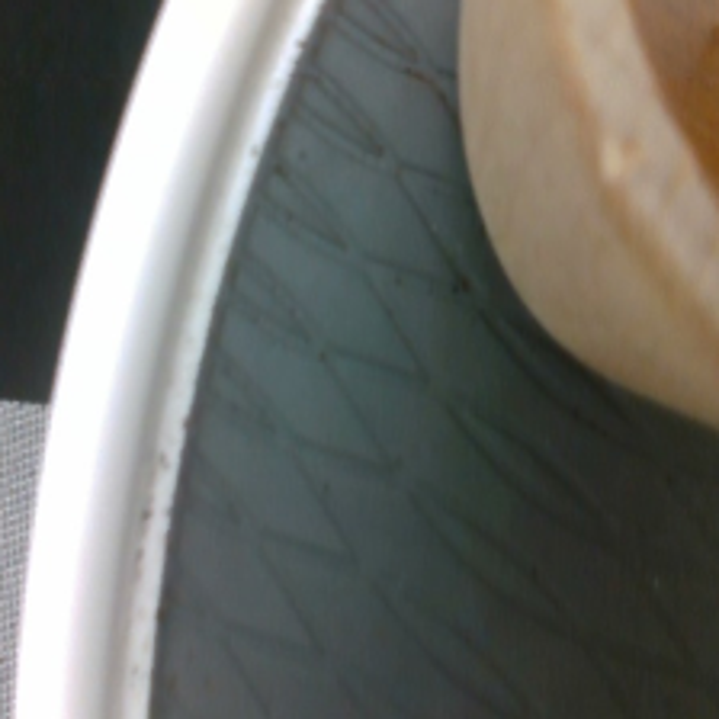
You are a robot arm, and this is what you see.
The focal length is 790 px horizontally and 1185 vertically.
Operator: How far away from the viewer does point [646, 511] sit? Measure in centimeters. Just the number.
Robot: 11.3
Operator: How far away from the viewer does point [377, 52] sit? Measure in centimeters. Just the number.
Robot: 11.4
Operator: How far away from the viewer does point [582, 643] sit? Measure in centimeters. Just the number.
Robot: 11.3
